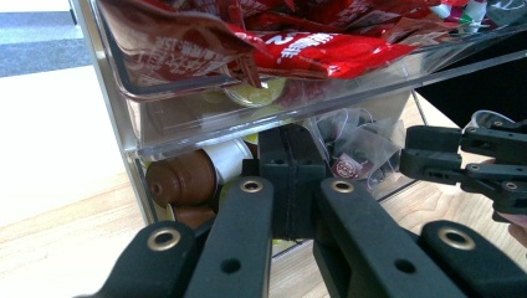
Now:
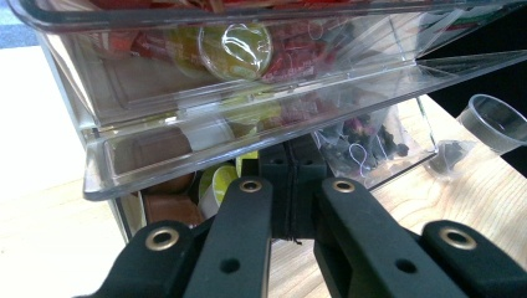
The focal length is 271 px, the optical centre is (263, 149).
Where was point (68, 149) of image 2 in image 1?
[100, 164]
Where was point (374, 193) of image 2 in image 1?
[383, 203]
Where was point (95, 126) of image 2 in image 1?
[136, 149]
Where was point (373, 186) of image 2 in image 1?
[382, 198]
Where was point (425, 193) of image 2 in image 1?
[433, 204]
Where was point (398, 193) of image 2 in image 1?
[406, 203]
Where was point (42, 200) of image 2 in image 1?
[79, 210]
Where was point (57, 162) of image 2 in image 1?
[91, 175]
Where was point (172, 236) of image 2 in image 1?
on the gripper
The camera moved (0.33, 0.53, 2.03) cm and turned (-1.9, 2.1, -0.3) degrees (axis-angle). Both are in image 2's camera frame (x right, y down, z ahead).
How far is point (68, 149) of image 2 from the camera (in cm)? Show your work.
In image 1: (100, 164)
Lens distortion: small
Corrected for the turn = (100, 164) rotated by (1.9, -2.1, 0.3) degrees = (86, 154)
Disparity in x = 86 - 68 = 18 px
Pixels from centre = 86 - 263 = -177 px
Depth = (focal length * move right - pixels from centre * move ahead) / disparity = (271 * 0.33 - (-177) * 2.03) / 18 = (89.43 - (-359.31)) / 18 = 448.74 / 18 = 24.9 cm
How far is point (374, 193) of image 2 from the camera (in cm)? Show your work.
In image 1: (383, 203)
Lens distortion: small
Corrected for the turn = (383, 203) rotated by (1.9, -2.1, 0.3) degrees = (370, 194)
Disparity in x = 370 - 374 = -4 px, too small to triangulate
Estimated depth ≈ 30.1 cm
